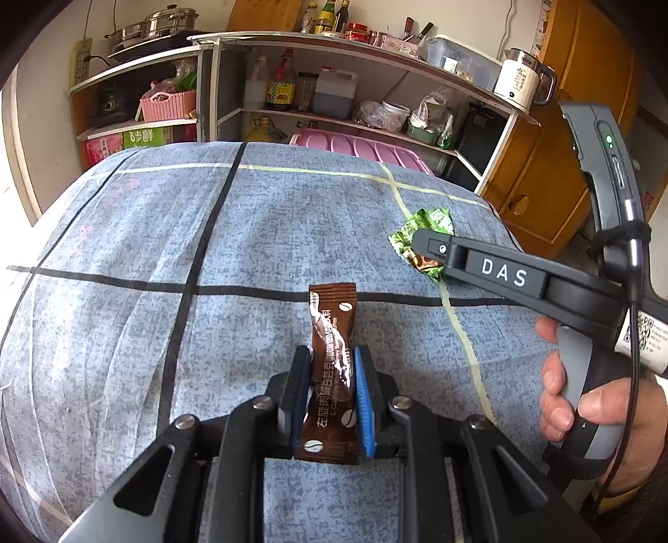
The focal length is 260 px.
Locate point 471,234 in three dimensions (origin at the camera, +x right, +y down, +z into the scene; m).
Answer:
(0.148, -0.056, 0.237)

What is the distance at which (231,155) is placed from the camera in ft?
0.792

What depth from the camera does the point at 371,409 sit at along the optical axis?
0.074 metres

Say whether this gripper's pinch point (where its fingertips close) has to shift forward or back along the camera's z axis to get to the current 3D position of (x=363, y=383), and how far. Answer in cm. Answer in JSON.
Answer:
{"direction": "back", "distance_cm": 4.1}

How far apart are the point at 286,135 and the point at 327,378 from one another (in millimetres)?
1166

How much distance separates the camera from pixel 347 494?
8.4 cm

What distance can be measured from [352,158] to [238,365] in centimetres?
26.7

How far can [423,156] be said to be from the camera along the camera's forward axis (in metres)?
1.101

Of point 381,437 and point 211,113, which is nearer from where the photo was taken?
point 381,437

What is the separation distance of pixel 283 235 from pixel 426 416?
0.490 feet

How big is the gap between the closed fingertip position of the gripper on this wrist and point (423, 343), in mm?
57

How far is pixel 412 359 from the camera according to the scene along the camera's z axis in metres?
0.134

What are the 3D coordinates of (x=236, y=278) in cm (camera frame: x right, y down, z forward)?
(-5.6, -0.5, 14.6)

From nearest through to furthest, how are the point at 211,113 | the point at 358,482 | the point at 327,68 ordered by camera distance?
the point at 358,482
the point at 211,113
the point at 327,68

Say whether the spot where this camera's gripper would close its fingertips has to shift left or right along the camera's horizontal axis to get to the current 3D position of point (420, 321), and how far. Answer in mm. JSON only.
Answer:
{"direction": "right", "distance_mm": 57}

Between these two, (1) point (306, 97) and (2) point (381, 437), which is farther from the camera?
(1) point (306, 97)

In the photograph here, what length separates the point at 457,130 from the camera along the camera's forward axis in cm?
97.1

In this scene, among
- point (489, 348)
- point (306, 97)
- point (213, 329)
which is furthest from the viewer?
point (306, 97)

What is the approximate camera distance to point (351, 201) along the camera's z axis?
22.6cm

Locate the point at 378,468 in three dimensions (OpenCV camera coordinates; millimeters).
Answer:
(22, 82, 94)

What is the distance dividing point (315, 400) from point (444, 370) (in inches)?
3.12

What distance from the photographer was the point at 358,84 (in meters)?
0.879

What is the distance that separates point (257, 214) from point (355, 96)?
3.591ft

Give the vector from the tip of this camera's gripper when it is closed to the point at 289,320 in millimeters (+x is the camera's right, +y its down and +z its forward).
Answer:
(-22, -17, 6)

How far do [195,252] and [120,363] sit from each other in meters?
0.087

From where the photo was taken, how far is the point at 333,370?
0.107 meters

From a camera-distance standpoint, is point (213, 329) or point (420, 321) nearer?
point (213, 329)
